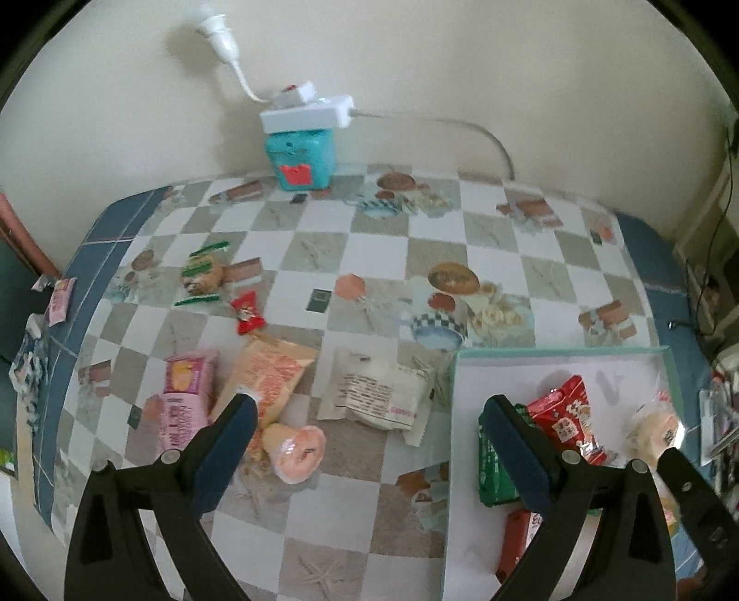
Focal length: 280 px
[request] Work out how far the white packet at (378, 393) is from the red candy at (247, 312). Use inches. A rough figure will do.
[reply] 6 in.
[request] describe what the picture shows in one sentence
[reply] Several wrapped snacks lie on a checked tablecloth beside a white tray holding more packets, with gripper jaws in the foreground and a power strip near the wall.
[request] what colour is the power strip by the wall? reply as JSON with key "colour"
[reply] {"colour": "white"}
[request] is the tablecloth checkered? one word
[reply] Yes
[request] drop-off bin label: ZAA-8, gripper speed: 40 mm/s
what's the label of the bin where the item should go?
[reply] bin label ZAA-8
